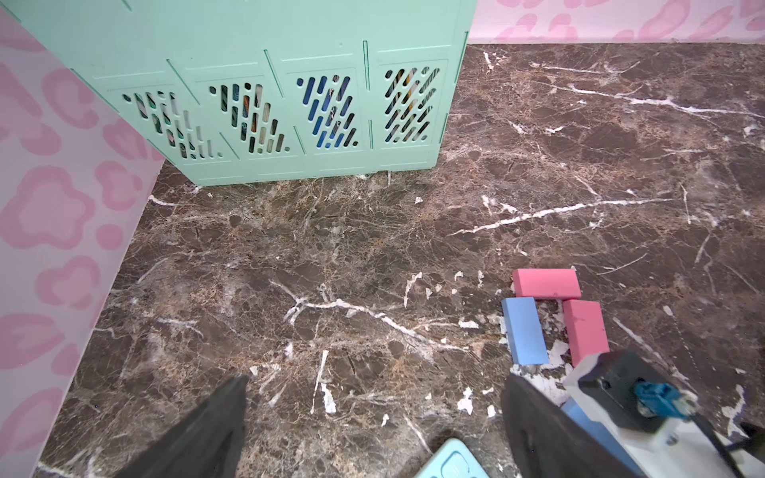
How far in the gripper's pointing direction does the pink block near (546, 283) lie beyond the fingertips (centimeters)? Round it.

The pink block near (546, 283): 17 cm.

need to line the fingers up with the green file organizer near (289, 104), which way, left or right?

Going by the photo, left.

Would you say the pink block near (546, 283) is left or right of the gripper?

Right for the pink block near (546, 283).

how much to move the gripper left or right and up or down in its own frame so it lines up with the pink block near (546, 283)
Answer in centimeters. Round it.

Shift 18 cm right and 8 cm down.

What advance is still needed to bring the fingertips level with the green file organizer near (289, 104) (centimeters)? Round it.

Around 23 cm forward.

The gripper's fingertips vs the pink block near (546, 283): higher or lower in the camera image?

In the camera image, the gripper's fingertips appear lower than the pink block near (546, 283).

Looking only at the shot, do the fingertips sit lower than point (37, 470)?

No.

